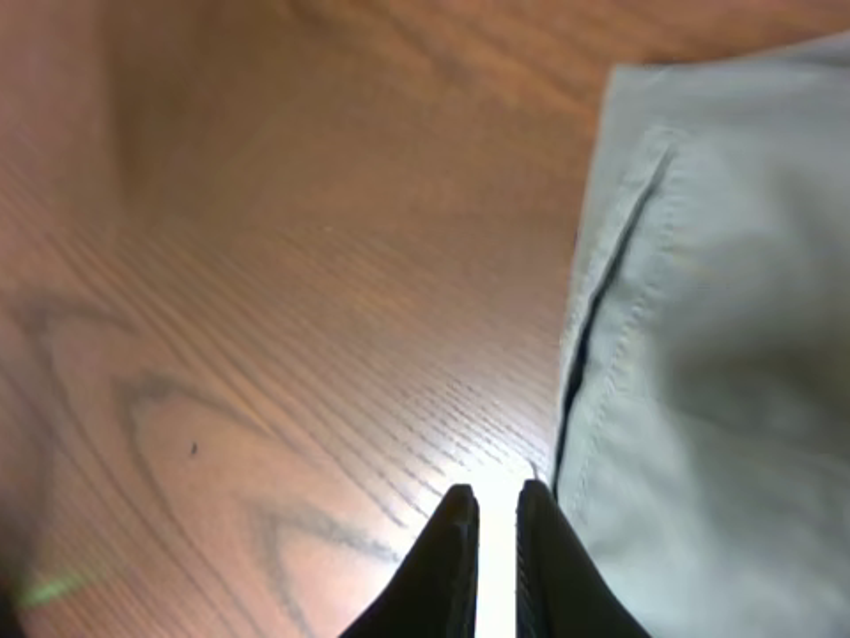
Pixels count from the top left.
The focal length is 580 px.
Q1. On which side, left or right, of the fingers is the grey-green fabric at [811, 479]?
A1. right

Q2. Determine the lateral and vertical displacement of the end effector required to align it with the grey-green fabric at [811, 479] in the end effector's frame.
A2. 10 centimeters right and 6 centimeters down

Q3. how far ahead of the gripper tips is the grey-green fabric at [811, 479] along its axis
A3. about 8 centimeters

